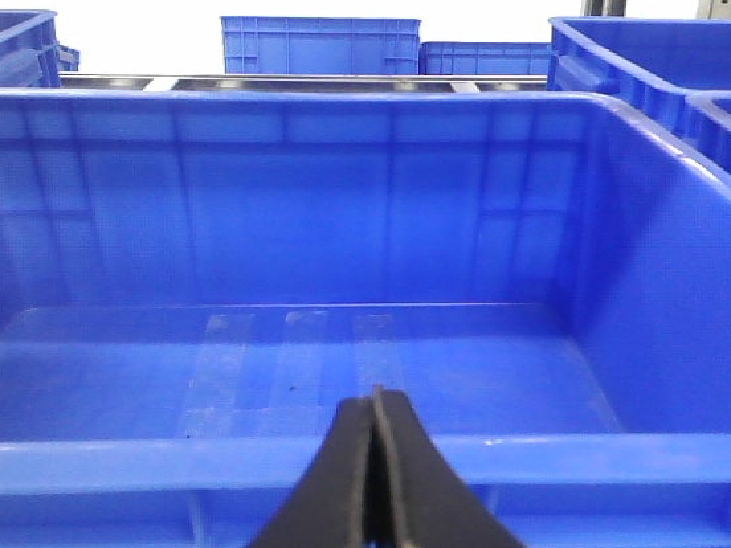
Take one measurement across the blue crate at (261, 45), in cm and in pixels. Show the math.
True size ≈ 32.2 cm
Edge pixels: (224, 44), (417, 46)
Apparent size = sqrt((417 - 224)^2 + (46 - 44)^2) = 193 px
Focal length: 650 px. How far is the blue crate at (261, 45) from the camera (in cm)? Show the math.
Depth = focal length * true size / apparent size = 650 * 32.2 / 193 = 108.4 cm
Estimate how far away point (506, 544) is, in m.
0.070
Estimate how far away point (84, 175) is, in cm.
41.5
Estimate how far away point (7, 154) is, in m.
0.407
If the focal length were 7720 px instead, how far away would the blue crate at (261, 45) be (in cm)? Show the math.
Depth = focal length * true size / apparent size = 7720 * 32.2 / 193 = 1288.0 cm
